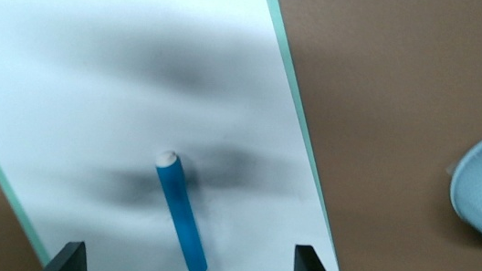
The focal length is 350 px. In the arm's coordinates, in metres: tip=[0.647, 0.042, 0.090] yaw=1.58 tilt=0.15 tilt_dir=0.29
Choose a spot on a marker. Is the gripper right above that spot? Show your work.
Marker: at (169, 164)
Where the gripper would land: (194, 174)
Error right in the picture ≈ -0.017 m
Error up in the picture ≈ 0.013 m
Picture right, in the arm's axes = (cos(yaw), sin(yaw)) = (cos(1.58), sin(1.58)) = (-0.009, 1.000)
Picture up, in the arm's axes = (-sin(yaw), cos(yaw)) = (-1.000, -0.009)
Move = error right × picture right + error up × picture up = -0.017 × (-0.009, 1.000) + 0.013 × (-1.000, -0.009) = (-0.013, -0.017) m
Target = tip + move = (0.647, 0.042) + (-0.013, -0.017) = (0.634, 0.025) m
Length of the move = √((-0.013)² + (-0.017)²) = 0.021 m
Lined up (within 0.02 m)? 0.021 ≥ 0.02, so no
